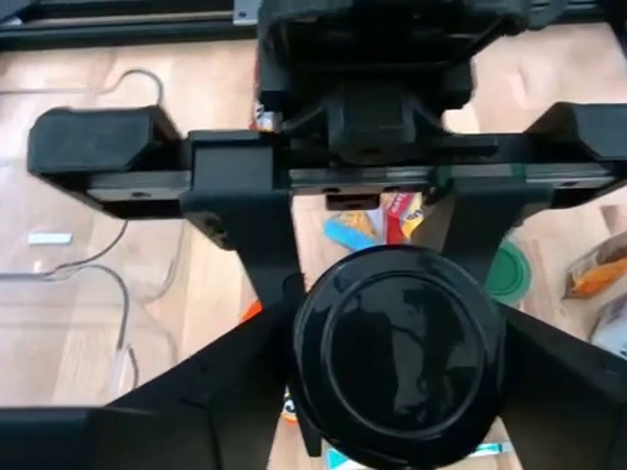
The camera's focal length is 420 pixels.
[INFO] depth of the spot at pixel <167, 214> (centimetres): 16.3
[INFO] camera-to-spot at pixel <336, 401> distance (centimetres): 8.1
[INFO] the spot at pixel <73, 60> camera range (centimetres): 49.9
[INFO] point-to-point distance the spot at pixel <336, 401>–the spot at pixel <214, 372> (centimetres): 2.6
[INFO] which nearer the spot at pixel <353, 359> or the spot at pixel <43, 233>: spot at pixel <353, 359>
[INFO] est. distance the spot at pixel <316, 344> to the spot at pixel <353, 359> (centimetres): 0.8
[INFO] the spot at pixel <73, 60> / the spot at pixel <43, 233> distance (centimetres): 22.3
